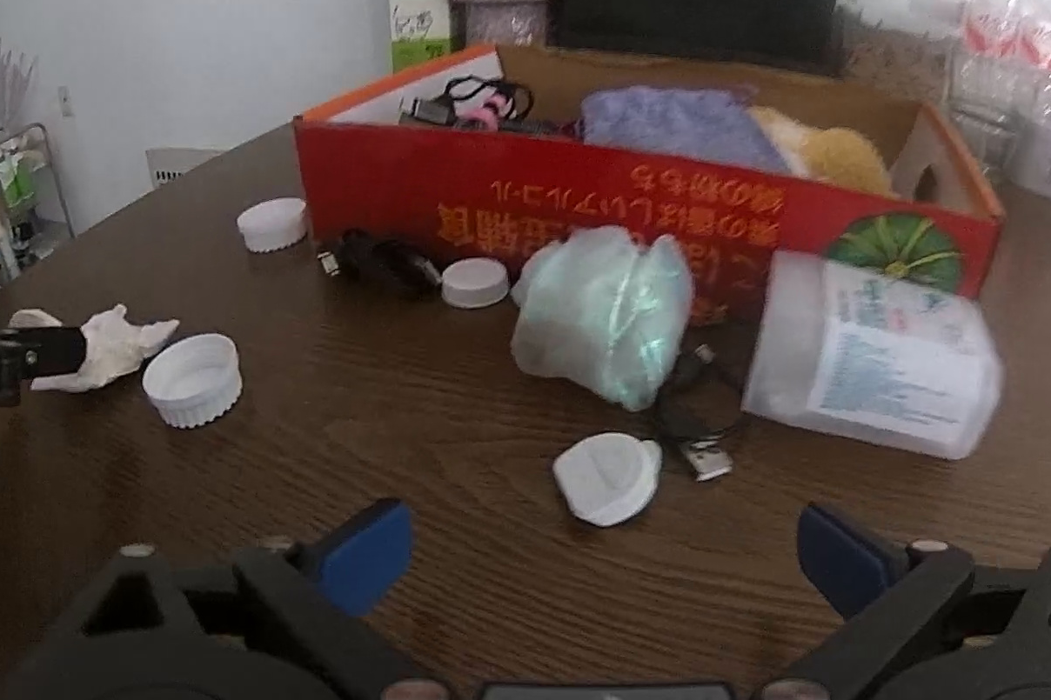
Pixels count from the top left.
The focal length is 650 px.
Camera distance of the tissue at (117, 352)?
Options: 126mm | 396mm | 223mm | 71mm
223mm
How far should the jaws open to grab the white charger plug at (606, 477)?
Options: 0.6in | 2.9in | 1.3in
1.3in
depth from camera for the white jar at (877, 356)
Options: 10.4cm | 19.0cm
19.0cm
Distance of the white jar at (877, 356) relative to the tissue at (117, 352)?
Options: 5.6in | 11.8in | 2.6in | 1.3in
11.8in
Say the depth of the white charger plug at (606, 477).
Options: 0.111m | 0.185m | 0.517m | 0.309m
0.185m
